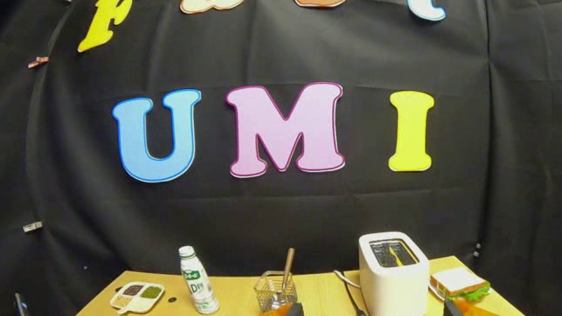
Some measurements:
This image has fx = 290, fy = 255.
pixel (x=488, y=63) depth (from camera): 831 millimetres
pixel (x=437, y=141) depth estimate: 854 millimetres
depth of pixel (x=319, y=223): 889 millimetres
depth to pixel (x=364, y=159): 864 millimetres
